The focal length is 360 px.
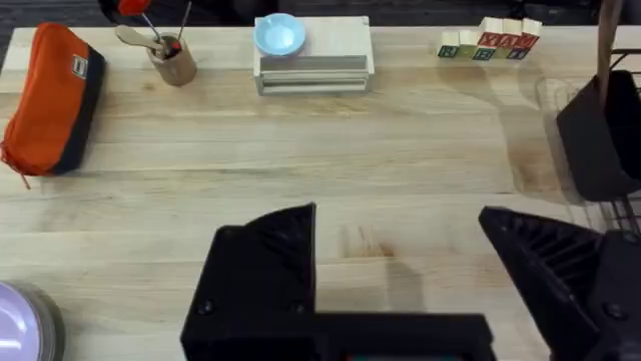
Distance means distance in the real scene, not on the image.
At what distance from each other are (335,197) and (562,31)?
1.731 ft

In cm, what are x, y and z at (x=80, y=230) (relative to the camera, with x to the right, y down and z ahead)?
(-33.9, 6.6, 52.2)

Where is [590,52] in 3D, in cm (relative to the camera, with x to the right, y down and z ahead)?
(48.6, -23.4, 64.9)

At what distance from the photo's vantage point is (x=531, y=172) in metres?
0.567

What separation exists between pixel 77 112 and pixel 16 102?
0.133m

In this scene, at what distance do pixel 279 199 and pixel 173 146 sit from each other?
188 millimetres

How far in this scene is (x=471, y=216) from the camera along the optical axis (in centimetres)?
54.2

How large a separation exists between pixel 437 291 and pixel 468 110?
0.979 ft

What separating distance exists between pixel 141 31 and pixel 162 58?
0.464ft

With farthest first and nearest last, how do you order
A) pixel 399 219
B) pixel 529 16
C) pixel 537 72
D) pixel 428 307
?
pixel 529 16 > pixel 537 72 > pixel 399 219 > pixel 428 307

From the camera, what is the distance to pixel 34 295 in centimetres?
47.0

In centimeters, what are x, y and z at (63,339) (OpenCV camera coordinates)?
(-33.0, 20.2, 47.4)

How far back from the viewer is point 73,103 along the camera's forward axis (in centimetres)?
54.2

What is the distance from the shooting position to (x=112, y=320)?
48.3cm

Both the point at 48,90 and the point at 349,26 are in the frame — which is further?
the point at 349,26

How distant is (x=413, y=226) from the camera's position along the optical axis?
1.754ft

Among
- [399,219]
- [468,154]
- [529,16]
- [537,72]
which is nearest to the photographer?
[399,219]

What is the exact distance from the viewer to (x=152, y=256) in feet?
1.678

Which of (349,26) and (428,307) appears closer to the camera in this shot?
(428,307)

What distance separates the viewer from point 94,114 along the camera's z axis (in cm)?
58.5

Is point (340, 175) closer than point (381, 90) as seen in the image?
Yes

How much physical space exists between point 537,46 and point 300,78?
434 mm

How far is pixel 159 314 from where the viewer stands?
48.6 centimetres
